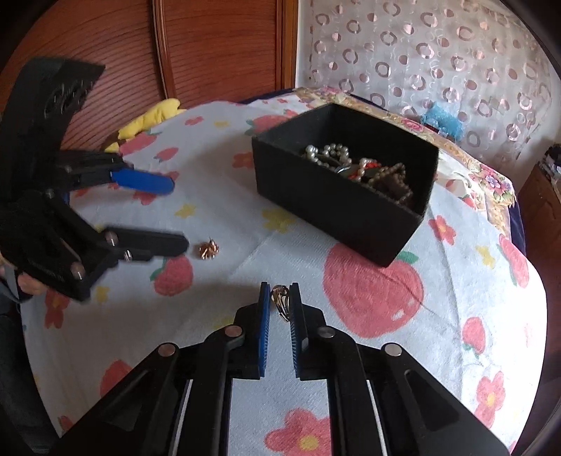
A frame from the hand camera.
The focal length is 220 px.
Prompt: At what distance from the camera does the yellow plush toy at x=154, y=116 appear, in mm? Use a full sentence.
Response: The camera sees the yellow plush toy at x=154, y=116 at a depth of 457 mm.

Prompt: The surface at x=176, y=76 nearer to the lens than the small gold earring at x=280, y=301? (yes/no)
Response: no

Prompt: How far apart are the surface at x=161, y=315 and the small gold earring at x=280, y=301 in real space, point to point, in mm? Use a full sentence.
Response: The direct distance between the surface at x=161, y=315 and the small gold earring at x=280, y=301 works out to 81 mm.

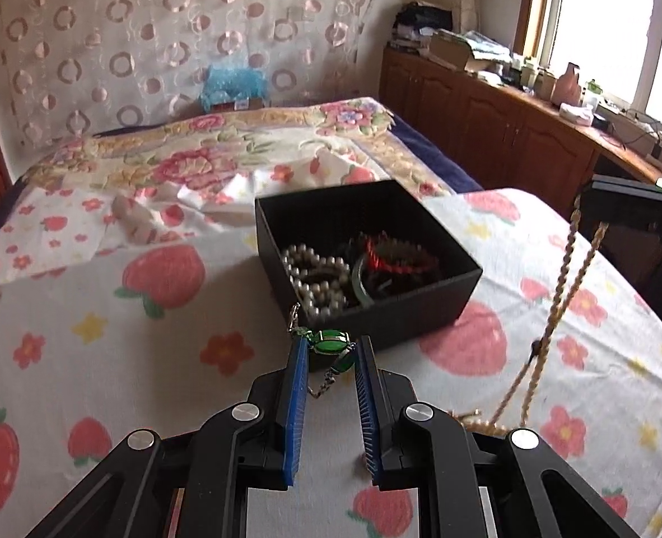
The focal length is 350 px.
Prompt: At what distance from the camera does the black box at x=417, y=311 appear, in mm? Use a full sentence.
Response: The camera sees the black box at x=417, y=311 at a depth of 213 mm.

Prompt: The surface at x=209, y=40 nearer to the lens than the surface at x=279, y=74? (yes/no)
Response: yes

Prompt: How far apart are the surface at x=209, y=40 and the black box at x=417, y=311 in real space, point to point, in mm? Use a full sentence.
Response: The direct distance between the surface at x=209, y=40 and the black box at x=417, y=311 works out to 1954 mm.

